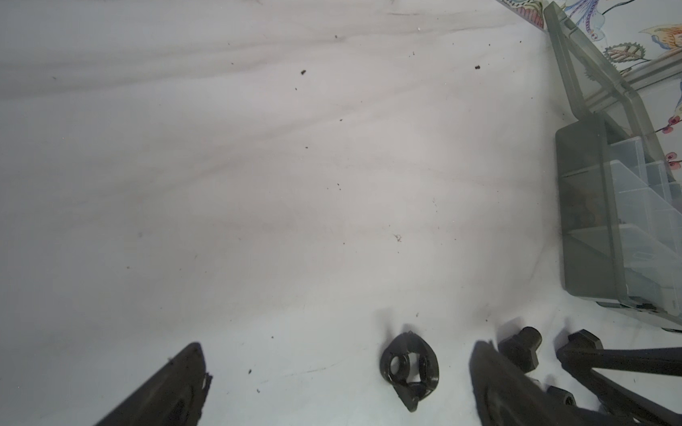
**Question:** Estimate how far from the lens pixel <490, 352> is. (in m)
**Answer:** 0.088

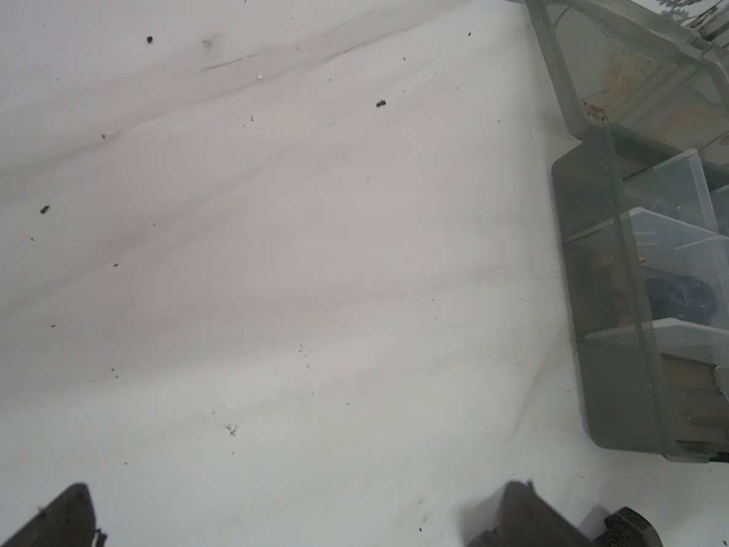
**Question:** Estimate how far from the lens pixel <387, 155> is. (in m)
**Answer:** 0.271

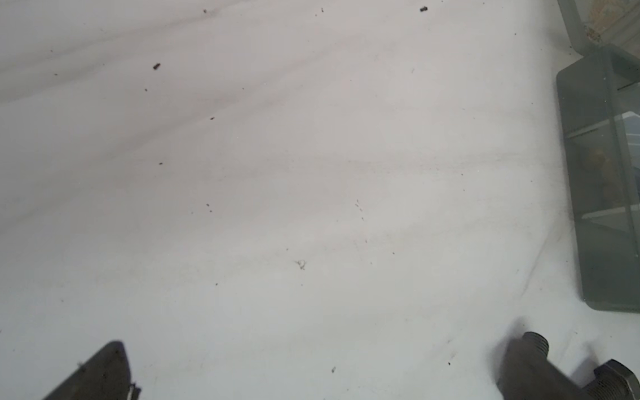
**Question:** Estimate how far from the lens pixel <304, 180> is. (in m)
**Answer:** 0.220

